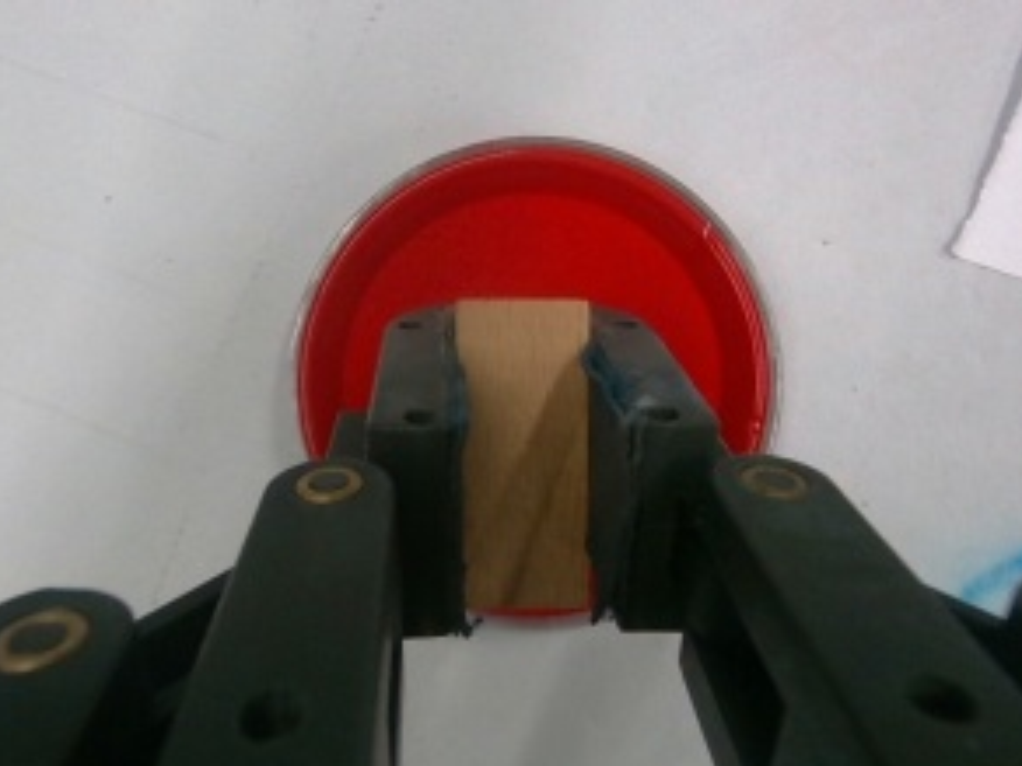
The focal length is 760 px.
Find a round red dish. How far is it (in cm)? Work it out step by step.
Pixel: (537, 218)
Opposite edges: (314, 300), (755, 293)
Span in pixels = sqrt((755 - 314)**2 + (300 - 293)**2) = 441 px
True span ~ 7.0 cm
Distance = focal length * true span / span in pixels = 760 * 7.0 / 441 = 12.1 cm
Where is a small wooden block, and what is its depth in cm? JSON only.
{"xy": [526, 459], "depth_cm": 8.5}
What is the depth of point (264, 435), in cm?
14.3
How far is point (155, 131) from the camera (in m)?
0.144
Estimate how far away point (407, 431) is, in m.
0.067
